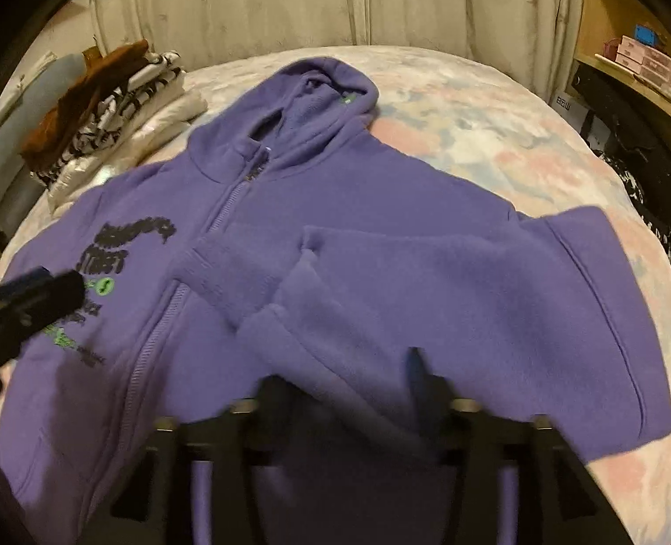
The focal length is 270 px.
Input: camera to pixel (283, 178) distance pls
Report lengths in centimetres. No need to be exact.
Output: 24 cm
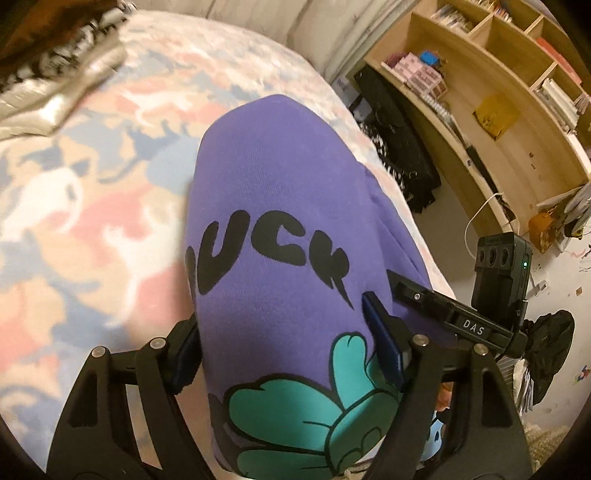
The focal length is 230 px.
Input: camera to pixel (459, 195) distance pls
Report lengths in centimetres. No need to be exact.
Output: 96 cm
